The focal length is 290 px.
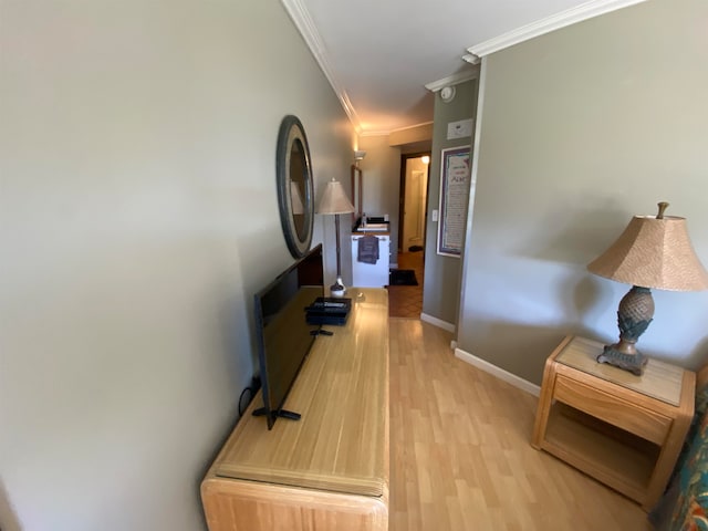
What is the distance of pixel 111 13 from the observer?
56 centimetres

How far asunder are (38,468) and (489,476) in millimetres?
1776

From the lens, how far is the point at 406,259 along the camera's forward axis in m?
5.94

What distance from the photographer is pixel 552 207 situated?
183cm

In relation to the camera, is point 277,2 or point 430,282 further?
point 430,282

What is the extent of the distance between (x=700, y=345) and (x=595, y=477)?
848 millimetres

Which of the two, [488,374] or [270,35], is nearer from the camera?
[270,35]

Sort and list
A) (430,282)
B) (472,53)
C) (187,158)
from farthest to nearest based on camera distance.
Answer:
1. (430,282)
2. (472,53)
3. (187,158)

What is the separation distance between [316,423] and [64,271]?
804 mm

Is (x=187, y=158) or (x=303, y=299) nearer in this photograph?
(x=187, y=158)

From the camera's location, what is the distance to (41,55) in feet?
1.50

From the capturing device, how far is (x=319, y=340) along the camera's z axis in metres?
1.50

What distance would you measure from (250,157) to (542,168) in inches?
70.0

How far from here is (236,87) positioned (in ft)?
3.33

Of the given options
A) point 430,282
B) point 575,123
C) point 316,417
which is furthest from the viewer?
point 430,282

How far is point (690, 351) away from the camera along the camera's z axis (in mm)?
1473

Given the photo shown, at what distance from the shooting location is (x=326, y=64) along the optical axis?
2.14 metres

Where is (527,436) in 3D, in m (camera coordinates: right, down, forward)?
(1.04, 1.03, 1.74)

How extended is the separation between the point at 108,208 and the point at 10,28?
0.91 ft

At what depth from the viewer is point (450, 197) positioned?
9.23 ft

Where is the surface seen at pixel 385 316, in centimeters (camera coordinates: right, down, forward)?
(19, 31, 175)

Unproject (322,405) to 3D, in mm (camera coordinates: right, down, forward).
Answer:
(-116, 513, 1057)

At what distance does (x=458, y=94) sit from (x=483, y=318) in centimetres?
195
